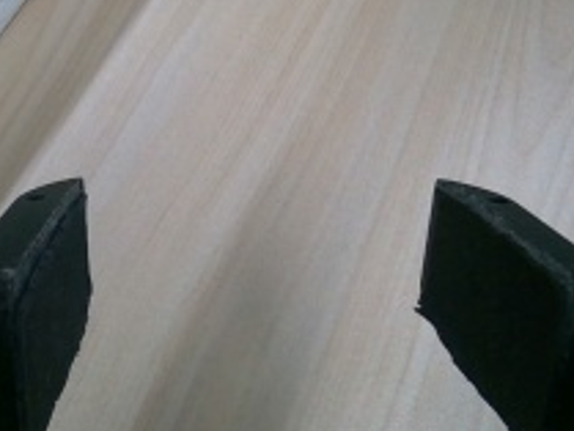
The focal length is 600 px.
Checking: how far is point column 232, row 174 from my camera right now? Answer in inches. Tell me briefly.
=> The estimated depth of point column 232, row 174 from the camera is 7.3 inches.
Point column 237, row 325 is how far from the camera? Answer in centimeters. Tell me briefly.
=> Point column 237, row 325 has a depth from the camera of 17.0 centimeters.
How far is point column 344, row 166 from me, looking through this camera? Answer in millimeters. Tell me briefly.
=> In camera coordinates, point column 344, row 166 has a depth of 192 millimeters.
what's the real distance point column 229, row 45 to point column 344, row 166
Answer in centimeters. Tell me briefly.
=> Point column 229, row 45 and point column 344, row 166 are 5.7 centimeters apart.
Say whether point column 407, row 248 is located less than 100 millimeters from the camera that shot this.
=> no
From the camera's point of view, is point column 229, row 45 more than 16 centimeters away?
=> yes
